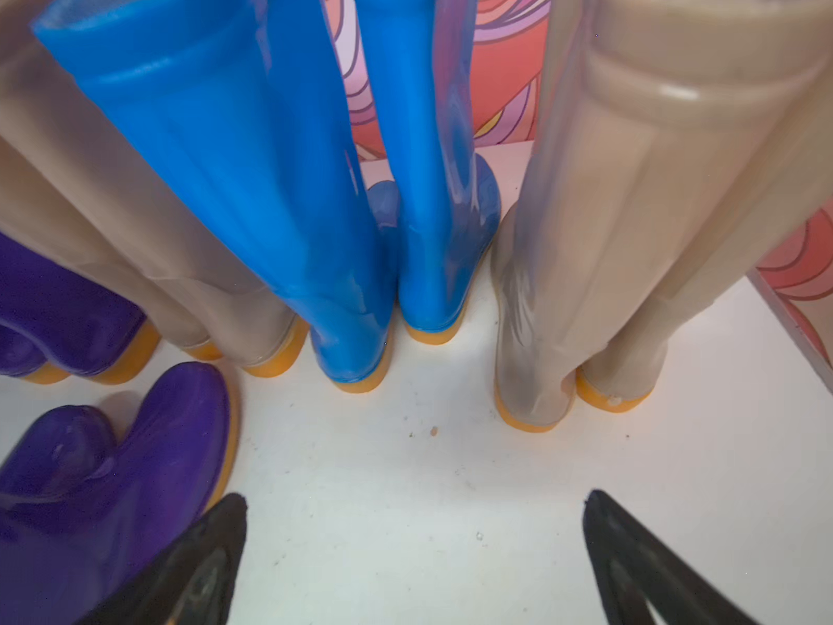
What's the approach distance from the fingertips to the purple rain boot located at x=88, y=535?

7.8 cm along the approach axis.

pointing at the purple rain boot located at x=88, y=535: required horizontal and vertical move

Move the gripper 21.4 cm to the left and 13.4 cm down.

